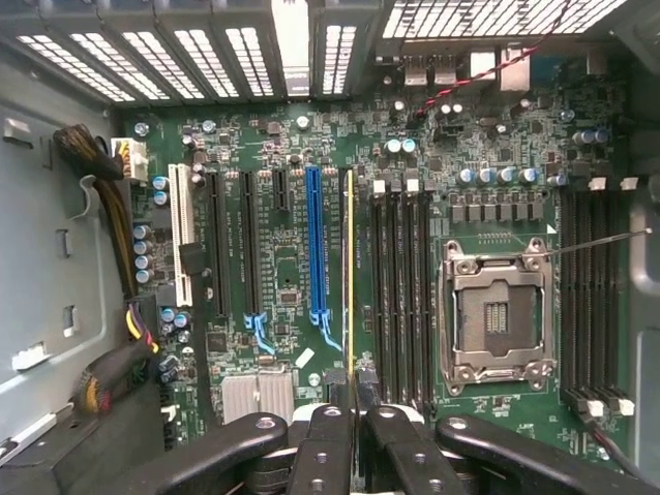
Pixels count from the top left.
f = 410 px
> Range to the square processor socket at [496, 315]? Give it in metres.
0.267
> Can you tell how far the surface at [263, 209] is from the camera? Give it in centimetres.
26.0
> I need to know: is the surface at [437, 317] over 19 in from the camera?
No
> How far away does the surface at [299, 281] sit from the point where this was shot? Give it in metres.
0.264
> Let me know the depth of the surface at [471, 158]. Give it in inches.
10.4
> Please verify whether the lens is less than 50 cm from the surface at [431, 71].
Yes
